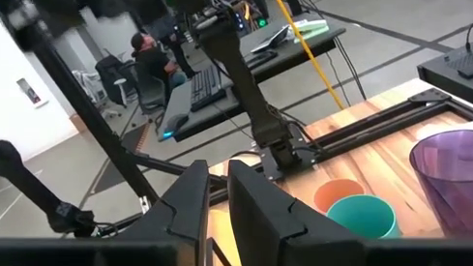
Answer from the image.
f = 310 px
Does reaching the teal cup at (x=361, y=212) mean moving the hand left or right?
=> Right.
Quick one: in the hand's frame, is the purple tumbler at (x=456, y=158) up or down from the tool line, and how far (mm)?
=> Down by 128 mm.
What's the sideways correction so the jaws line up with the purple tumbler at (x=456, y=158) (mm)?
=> Right by 321 mm.
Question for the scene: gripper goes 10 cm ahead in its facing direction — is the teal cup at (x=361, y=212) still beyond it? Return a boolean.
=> True
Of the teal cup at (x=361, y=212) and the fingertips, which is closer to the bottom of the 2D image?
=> The teal cup at (x=361, y=212).
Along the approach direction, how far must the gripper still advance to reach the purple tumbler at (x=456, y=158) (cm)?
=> 25.2 cm.
